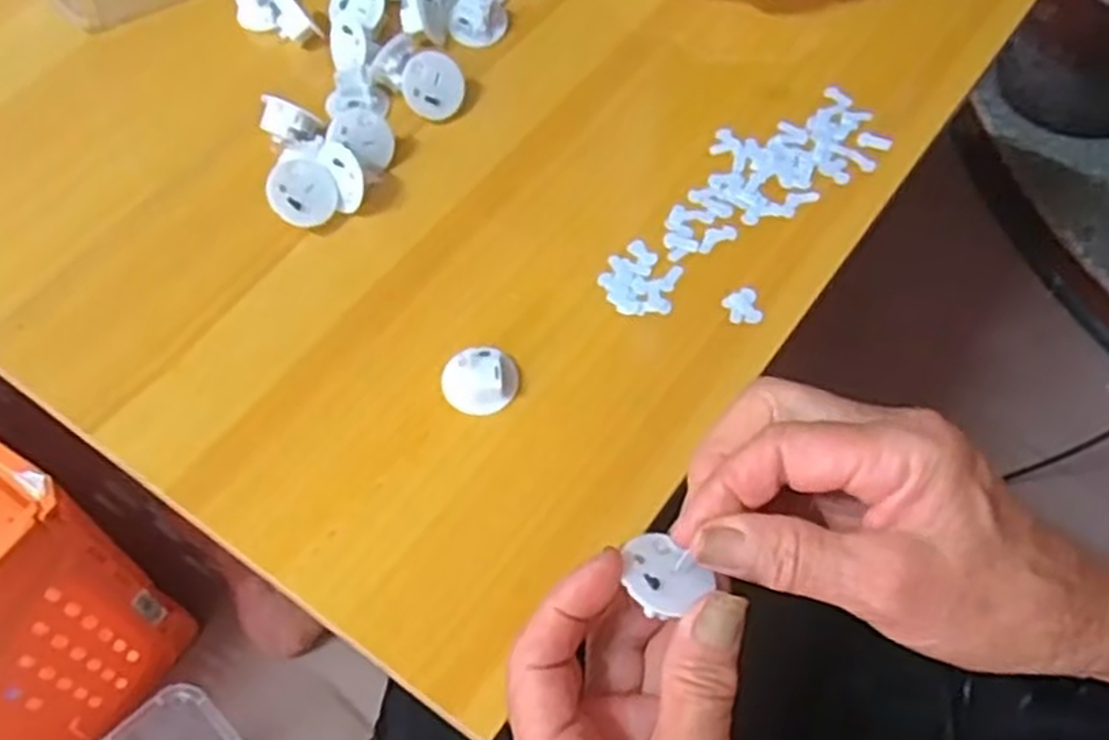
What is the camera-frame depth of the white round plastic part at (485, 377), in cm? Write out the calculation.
Edge pixels: (440, 381), (520, 381)
Physical span parallel to the image plane ~ 3.5 cm
Span in the image = 520 - 440 = 80 px
Focal length ~ 920 px
Distance = focal length * physical span / span in the image = 920 * 3.5 / 80 = 40.2 cm
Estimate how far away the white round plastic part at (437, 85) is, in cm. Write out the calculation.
Edge pixels: (433, 49), (433, 122)
Physical span parallel to the image plane ~ 3.9 cm
Span in the image = 122 - 49 = 73 px
Distance = focal length * physical span / span in the image = 920 * 3.9 / 73 = 49.2 cm
